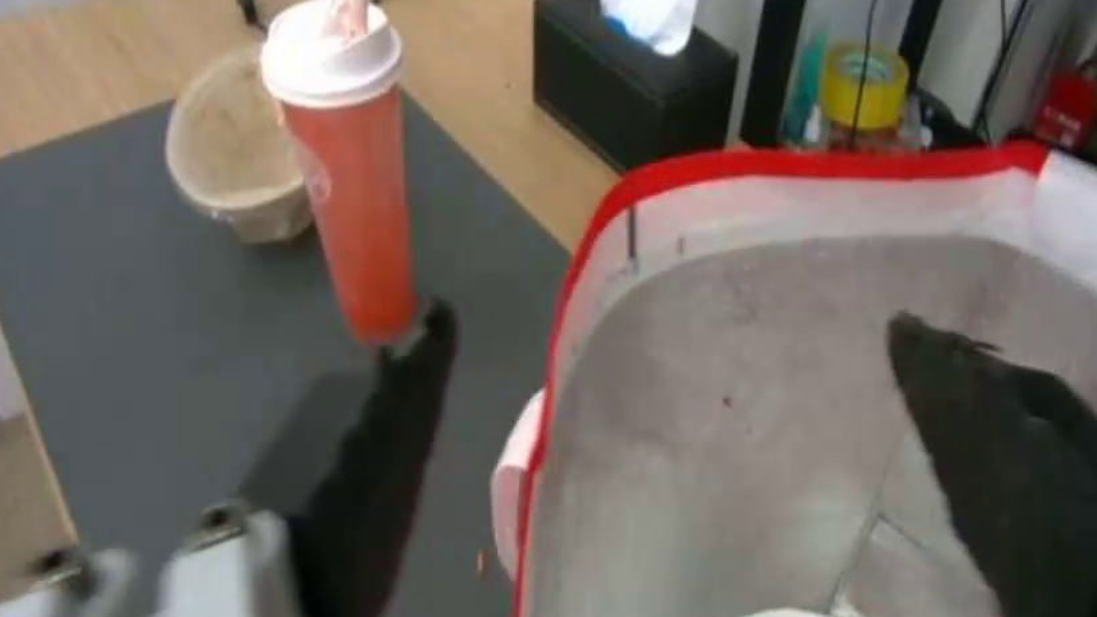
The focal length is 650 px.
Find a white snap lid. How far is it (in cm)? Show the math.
Position in the image: (316, 66)
Edges: (261, 52), (400, 52)
Size in pixels = 400 - 261 = 139 px
True size ≈ 8.6 cm
Distance = focal length × true size / size in pixels = 650 × 8.6 / 139 = 40.2 cm
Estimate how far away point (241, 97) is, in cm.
62.3
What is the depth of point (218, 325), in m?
0.52
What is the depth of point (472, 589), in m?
0.43
